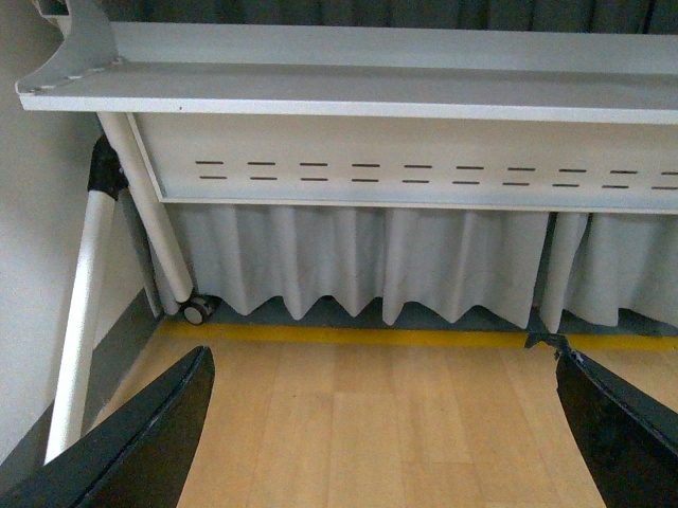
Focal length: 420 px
<question>What's the distance from my viewpoint to the spot at 547,285?</question>
<answer>0.865 metres.</answer>
<question>Estimate the camera's range to the spot at 299,463.</question>
<answer>0.687 metres.</answer>
<question>From the camera, how far is the spot at 640,178?</question>
<answer>0.717 metres.</answer>
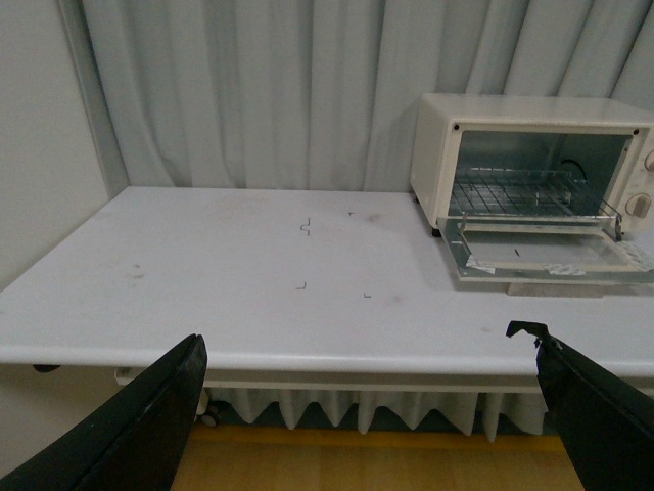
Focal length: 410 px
<question>What's the distance from my viewpoint to the spot at 454,322?</question>
<answer>0.505 metres.</answer>
<question>Estimate the camera's range to the spot at 636,132.</question>
<answer>0.581 metres.</answer>
<question>From the camera, how far is the spot at 459,253?</question>
<answer>0.554 metres.</answer>
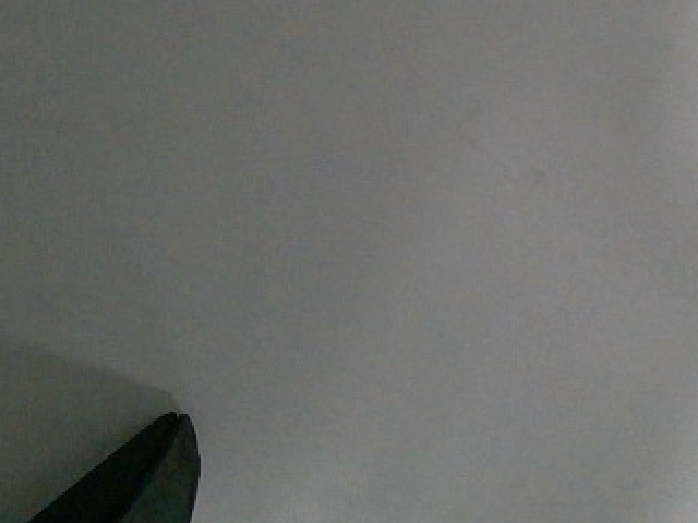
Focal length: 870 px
<question>What's the distance from my viewpoint to the spot at 668,29?</question>
<answer>0.134 metres.</answer>
<question>Estimate the camera's range to the spot at 533,519.</question>
<answer>0.156 metres.</answer>
<question>From the camera, how far is the spot at 631,345?</question>
<answer>0.160 metres.</answer>
